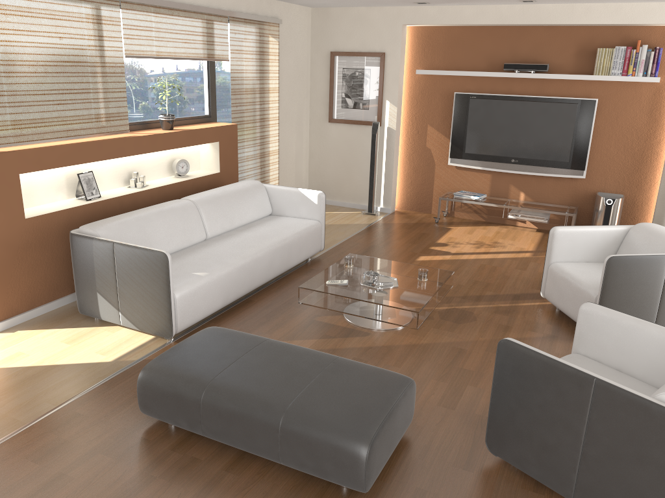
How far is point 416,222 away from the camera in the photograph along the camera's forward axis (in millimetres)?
7105

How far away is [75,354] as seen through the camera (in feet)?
12.1

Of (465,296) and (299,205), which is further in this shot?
(299,205)

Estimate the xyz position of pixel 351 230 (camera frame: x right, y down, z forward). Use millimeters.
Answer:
(222, -215, 6681)

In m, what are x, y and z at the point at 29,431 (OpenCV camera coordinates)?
(-1.53, 0.93, 2.92)

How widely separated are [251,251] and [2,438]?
2.21m

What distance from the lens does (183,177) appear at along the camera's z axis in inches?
220

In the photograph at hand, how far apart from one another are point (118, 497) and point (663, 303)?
11.9 ft

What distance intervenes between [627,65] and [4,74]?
574 centimetres

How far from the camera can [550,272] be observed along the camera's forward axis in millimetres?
4545

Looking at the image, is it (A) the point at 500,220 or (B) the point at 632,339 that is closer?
(B) the point at 632,339

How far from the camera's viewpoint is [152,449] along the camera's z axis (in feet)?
9.23

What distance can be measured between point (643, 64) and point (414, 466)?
518cm

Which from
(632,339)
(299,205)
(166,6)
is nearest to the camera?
(632,339)

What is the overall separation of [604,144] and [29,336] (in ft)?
19.6

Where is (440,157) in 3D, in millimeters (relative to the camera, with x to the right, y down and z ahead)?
(1373, -1159, 7314)

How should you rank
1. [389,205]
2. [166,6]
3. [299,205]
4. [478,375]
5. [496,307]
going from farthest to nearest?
[389,205]
[299,205]
[166,6]
[496,307]
[478,375]

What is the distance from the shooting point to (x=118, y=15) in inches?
180

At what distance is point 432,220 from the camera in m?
7.25

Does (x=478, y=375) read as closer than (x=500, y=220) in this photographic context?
Yes

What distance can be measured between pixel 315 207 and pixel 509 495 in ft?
11.4

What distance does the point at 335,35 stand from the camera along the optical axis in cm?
725

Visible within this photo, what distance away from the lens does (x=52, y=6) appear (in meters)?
4.05
